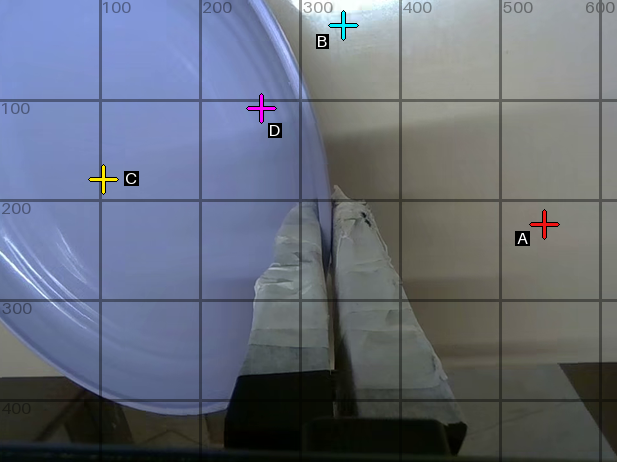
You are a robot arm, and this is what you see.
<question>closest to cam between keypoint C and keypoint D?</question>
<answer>Keypoint D is the nearer one.</answer>
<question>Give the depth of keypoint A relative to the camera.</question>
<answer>Approximately 6.9 inches.</answer>
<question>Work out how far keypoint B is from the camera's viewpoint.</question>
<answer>Its depth is about 6.2 inches.</answer>
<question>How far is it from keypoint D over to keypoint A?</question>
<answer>Best guess: 4.9 inches.</answer>
